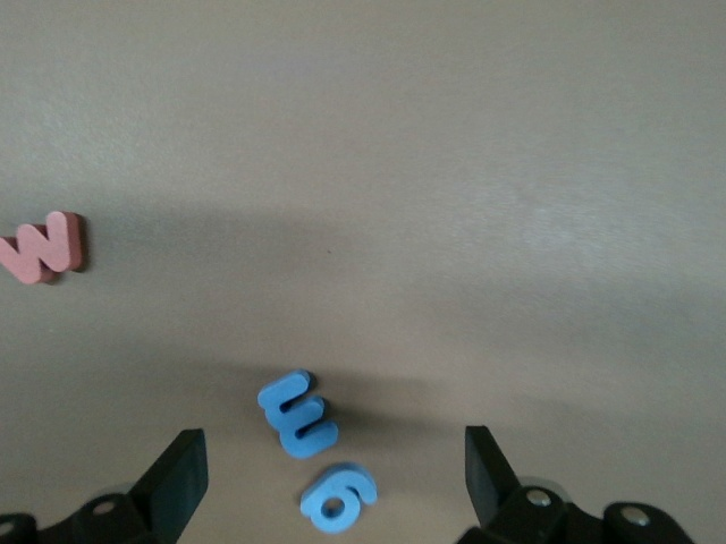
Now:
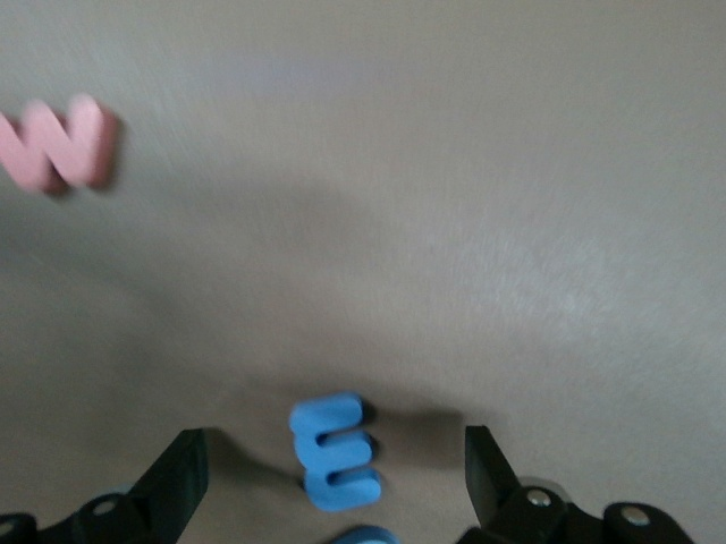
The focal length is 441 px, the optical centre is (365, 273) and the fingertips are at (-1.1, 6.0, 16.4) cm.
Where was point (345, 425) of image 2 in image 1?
[298, 394]
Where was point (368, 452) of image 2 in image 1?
[320, 410]
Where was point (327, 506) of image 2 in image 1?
[300, 454]
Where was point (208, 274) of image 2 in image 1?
[178, 310]
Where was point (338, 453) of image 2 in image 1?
[298, 415]
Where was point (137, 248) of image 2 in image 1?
[120, 304]
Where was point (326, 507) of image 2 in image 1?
[299, 455]
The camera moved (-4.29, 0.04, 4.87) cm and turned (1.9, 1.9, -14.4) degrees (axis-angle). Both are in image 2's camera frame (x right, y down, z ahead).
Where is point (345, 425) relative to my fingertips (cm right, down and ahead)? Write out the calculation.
Same point in image 1: (298, 394)
Lens distortion: small
Corrected for the turn = (298, 394) rotated by (-1.9, -1.9, 14.4) degrees = (252, 388)
Parallax in x = 252 - 345 = -93 px
Pixels from centre = 252 - 365 = -113 px
Depth = (focal length × move right - pixels from centre × move ahead) / parallax = (441 × (-4.29) - (-113) × 4.87) / (-93) = (-1891.89 - (-550.31)) / (-93) = -1341.58 / (-93) = 14.4 cm
Right of the camera = (x - centre x) × depth / focal length = (345 - 365) × 14.4 / 441 = -0.7 cm
Down from the camera = (y - centre y) × depth / focal length = (425 - 273) × 14.4 / 441 = 5.0 cm
Offset = (right, down, depth) - fingertips = (-0.7, 5.0, 14.4) - (-1.1, 6.0, 16.4) = (0.4, -1.0, -2.0) cm
Between the fingers? maybe
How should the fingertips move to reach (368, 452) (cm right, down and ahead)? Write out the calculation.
Same point in image 1: (320, 410)
Lens distortion: small
Corrected for the turn = (320, 410) rotated by (-1.9, -1.9, 14.4) degrees = (270, 409)
Parallax in x = 270 - 368 = -98 px
Pixels from centre = 270 - 365 = -95 px
Depth = (focal length × move right - pixels from centre × move ahead) / parallax = (441 × (-4.29) - (-95) × 4.87) / (-98) = (-1891.89 - (-462.65)) / (-98) = -1429.24 / (-98) = 14.6 cm
Right of the camera = (x - centre x) × depth / focal length = (368 - 365) × 14.6 / 441 = 0.1 cm
Down from the camera = (y - centre y) × depth / focal length = (452 - 273) × 14.6 / 441 = 5.9 cm
Offset = (right, down, depth) - fingertips = (0.1, 5.9, 14.6) - (-1.1, 6.0, 16.4) = (1.2, -0.1, -1.8) cm
Between the fingers? yes
